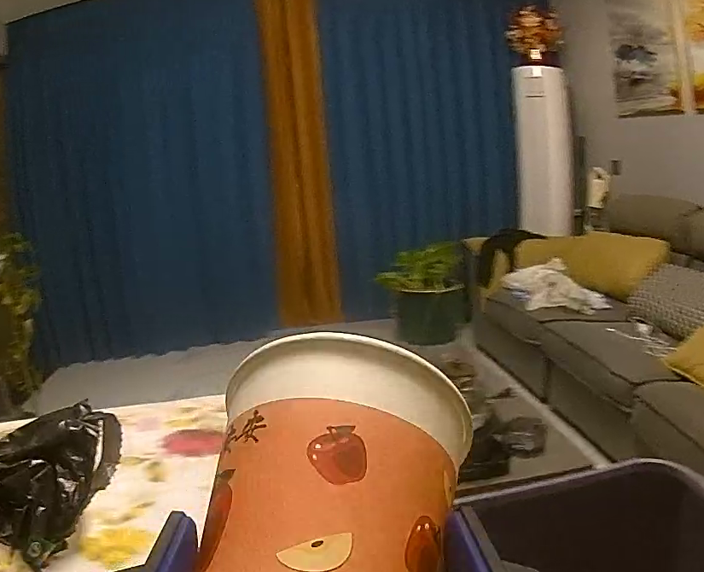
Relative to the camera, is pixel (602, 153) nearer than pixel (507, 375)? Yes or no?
no

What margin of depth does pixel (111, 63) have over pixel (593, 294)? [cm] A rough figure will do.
51 cm

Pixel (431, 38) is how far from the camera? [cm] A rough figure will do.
317 cm

